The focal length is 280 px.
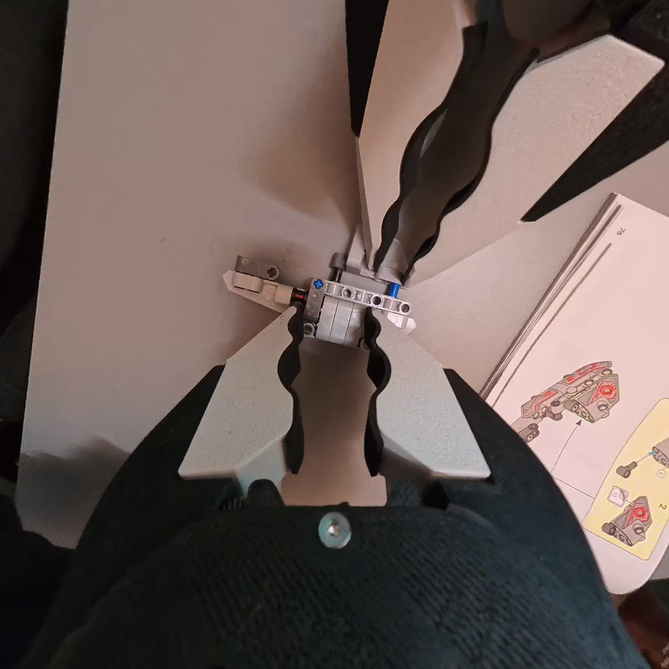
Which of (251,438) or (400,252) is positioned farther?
(400,252)

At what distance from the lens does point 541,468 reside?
64 millimetres

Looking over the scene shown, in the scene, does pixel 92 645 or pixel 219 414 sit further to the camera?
pixel 219 414

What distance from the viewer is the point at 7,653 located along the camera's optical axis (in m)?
0.135

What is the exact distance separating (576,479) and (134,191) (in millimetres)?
307

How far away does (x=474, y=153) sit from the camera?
142 millimetres

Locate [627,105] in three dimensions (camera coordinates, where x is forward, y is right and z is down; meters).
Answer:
(0.065, 0.068, -0.053)

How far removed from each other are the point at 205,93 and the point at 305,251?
97 millimetres

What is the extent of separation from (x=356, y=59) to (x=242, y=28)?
0.345ft

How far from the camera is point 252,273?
0.150 metres

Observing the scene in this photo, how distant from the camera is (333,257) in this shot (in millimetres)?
159

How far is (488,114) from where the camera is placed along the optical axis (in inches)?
5.42

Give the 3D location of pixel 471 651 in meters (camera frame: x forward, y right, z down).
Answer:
(0.038, 0.018, 0.043)

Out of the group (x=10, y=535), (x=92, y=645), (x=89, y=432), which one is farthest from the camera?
(x=89, y=432)

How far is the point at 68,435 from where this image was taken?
0.209 metres

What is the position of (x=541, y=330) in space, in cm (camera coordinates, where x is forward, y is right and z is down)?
(15.3, 11.3, -0.2)

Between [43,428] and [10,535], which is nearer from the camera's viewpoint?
[10,535]

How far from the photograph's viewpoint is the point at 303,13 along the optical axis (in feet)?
0.454

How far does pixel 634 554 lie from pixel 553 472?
63 millimetres

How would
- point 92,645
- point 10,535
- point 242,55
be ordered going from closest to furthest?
point 92,645 < point 242,55 < point 10,535

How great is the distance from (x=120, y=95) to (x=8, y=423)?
0.876 ft

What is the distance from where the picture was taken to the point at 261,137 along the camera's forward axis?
0.152 meters

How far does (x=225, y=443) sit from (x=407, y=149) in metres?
0.108
